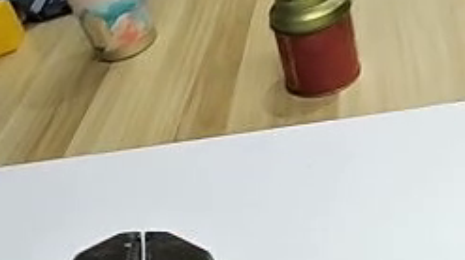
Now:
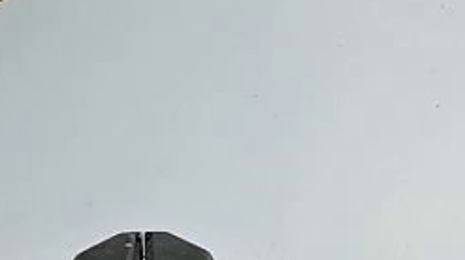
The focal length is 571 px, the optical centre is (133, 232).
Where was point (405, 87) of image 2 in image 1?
out of view
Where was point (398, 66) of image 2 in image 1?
out of view
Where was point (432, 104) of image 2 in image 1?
out of view
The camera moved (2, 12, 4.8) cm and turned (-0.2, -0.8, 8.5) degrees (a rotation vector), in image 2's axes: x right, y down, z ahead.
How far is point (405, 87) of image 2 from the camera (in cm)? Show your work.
In image 1: out of view, so can't triangulate
Depth ≈ 17.9 cm
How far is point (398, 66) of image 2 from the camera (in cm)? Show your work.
In image 1: out of view, so can't triangulate
Depth ≈ 18.6 cm
